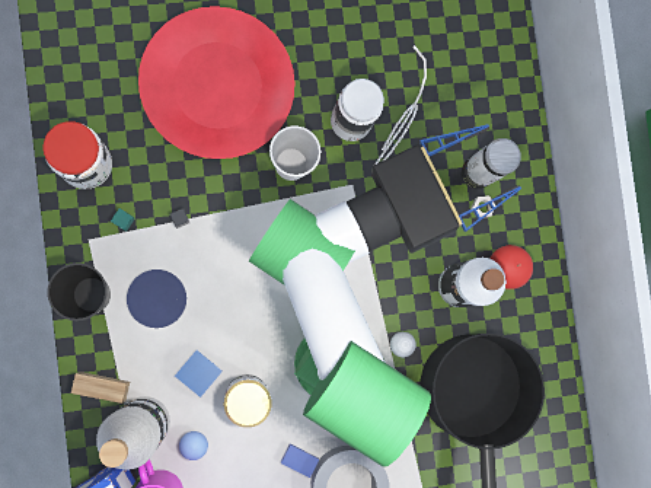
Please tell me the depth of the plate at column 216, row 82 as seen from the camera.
1.25 m.

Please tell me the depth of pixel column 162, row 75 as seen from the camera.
1.24 m.

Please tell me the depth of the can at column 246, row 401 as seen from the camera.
1.09 m.

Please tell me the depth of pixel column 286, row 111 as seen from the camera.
1.25 m.

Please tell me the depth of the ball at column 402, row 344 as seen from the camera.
1.21 m.

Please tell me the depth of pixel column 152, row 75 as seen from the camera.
1.23 m.

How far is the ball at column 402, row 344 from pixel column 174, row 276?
Around 0.36 m.

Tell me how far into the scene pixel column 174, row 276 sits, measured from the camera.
It's about 1.22 m away.

